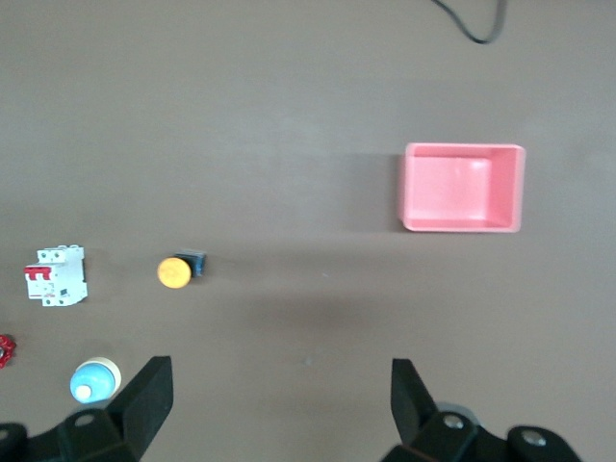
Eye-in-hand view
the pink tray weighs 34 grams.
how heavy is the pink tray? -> it weighs 34 grams.
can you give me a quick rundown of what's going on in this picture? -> a few small items are spread out on a plain grey-brown surface, including a white piece with a red switch, a yellow round-topped piece and a blue and white thing near the bottom left. a pink rectangular tray sits off to the right, and part of a dark cable shows at the top. two black gripper fingers poke in from the bottom edge.
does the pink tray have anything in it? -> nope, it's empty.
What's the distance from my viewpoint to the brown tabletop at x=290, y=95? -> Approximately 51.9 cm.
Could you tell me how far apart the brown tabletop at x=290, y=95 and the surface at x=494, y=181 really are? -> My estimate is 30.9 cm.
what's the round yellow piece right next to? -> it's right up against a small dark blue-grey block.
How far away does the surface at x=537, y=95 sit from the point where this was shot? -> 52.4 cm.
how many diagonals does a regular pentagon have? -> a pentagon has five diagonals.
